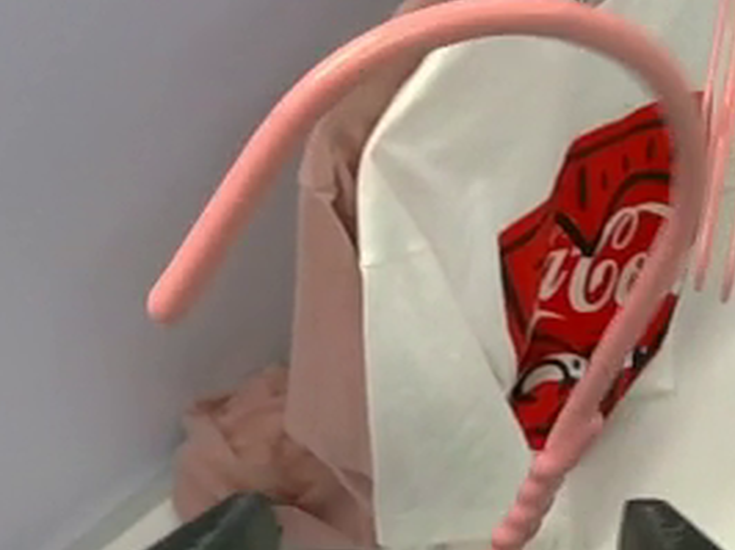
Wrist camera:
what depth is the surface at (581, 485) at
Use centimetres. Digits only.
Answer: 72.6
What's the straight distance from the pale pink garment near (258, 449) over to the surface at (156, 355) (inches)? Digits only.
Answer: 3.8
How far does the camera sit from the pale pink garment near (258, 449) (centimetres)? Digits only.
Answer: 74.7
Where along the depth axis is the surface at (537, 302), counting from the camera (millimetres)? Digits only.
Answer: 712
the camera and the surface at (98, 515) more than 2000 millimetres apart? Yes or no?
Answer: no
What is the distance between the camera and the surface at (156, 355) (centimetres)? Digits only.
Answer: 76.2
